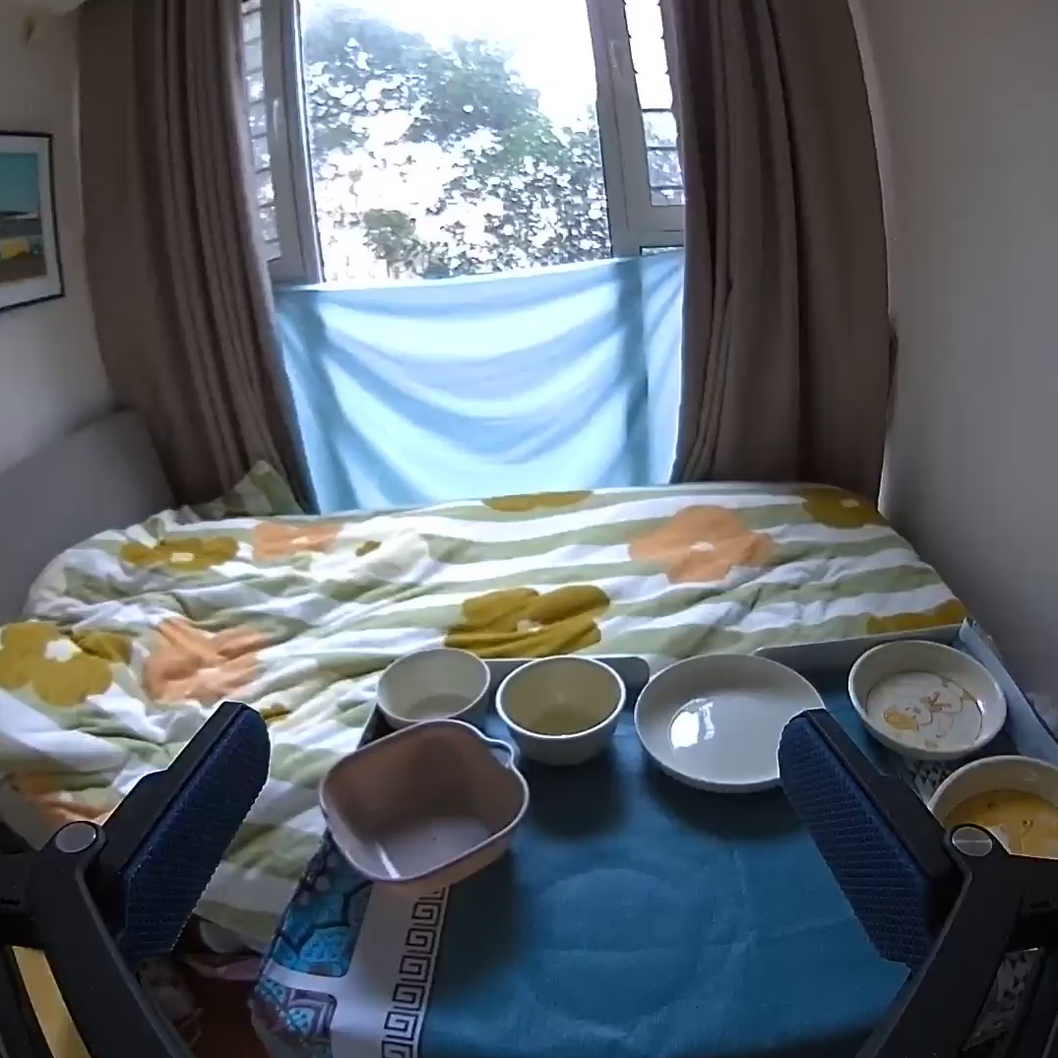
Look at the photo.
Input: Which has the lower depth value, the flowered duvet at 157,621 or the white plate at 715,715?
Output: white plate
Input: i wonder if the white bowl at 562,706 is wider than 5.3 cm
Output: yes
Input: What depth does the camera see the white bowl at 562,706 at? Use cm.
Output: 56.7
